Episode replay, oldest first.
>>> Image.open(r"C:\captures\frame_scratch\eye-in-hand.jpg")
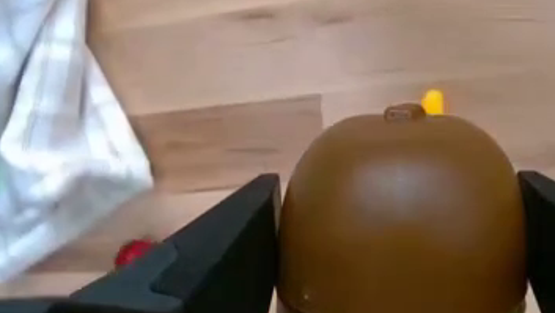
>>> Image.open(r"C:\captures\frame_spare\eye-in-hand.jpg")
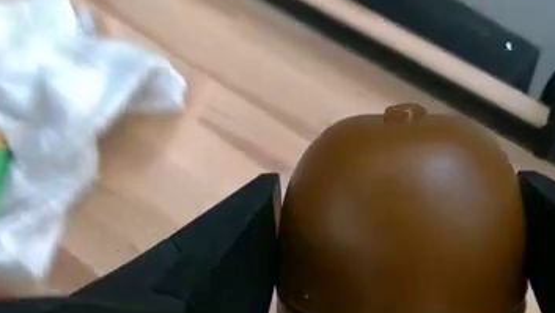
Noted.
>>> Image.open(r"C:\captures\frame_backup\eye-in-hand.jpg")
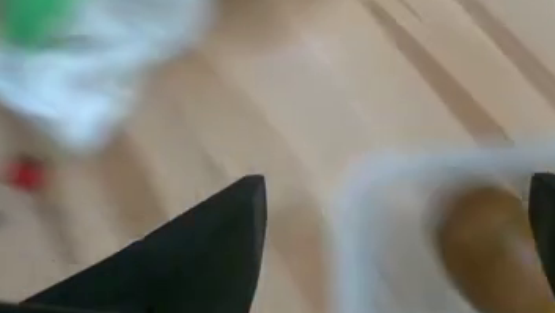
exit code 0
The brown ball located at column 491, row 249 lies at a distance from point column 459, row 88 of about 10.2 cm.
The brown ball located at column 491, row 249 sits 22.0 cm from the camera.
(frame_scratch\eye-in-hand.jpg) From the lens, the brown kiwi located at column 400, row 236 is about 8.2 cm away.
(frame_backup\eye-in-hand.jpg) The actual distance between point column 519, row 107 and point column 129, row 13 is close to 24.7 cm.
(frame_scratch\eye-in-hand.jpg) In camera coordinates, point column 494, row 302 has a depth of 8.4 cm.
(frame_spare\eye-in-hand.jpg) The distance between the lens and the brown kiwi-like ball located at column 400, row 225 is 8.1 cm.
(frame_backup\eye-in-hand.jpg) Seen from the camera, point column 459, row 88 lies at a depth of 28.1 cm.
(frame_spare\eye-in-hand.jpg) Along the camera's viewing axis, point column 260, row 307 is 9.1 cm out.
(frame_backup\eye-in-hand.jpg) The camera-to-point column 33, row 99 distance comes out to 34.4 cm.
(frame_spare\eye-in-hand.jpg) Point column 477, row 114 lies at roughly 45.5 cm from the camera.
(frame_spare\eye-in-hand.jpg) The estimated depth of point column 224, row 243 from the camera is 7.7 cm.
